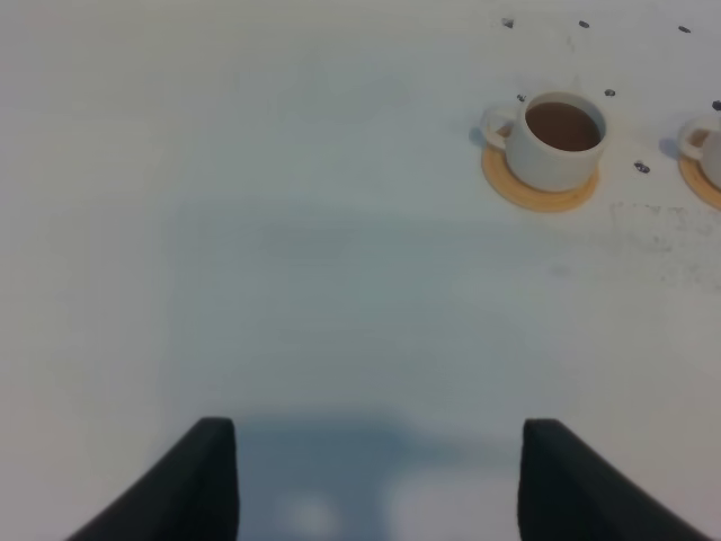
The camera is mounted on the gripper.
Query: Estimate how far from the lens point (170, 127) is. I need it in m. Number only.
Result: 0.437
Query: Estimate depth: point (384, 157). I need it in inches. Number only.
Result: 17.2
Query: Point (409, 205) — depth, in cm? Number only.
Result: 41.5
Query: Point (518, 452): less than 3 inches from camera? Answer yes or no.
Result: no
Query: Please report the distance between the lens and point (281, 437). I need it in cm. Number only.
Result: 32.7
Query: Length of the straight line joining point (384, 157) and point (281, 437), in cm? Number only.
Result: 19.5
